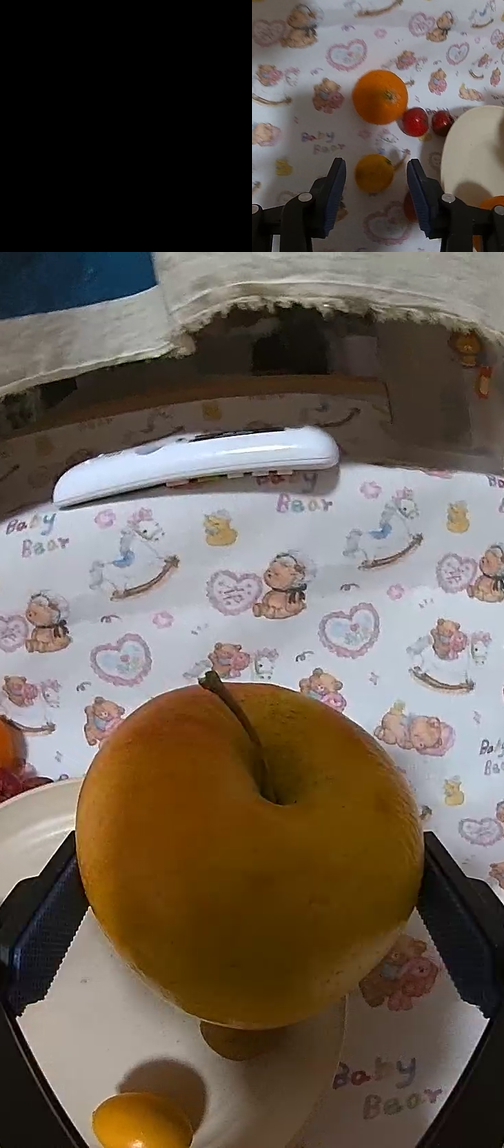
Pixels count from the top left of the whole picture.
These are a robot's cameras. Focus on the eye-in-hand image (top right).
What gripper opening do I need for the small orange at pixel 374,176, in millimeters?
28 mm.
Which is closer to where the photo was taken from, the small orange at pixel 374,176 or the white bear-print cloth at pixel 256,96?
The small orange.
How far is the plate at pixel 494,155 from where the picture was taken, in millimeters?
155 mm.
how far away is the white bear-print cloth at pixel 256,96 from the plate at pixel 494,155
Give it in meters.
0.239 m.
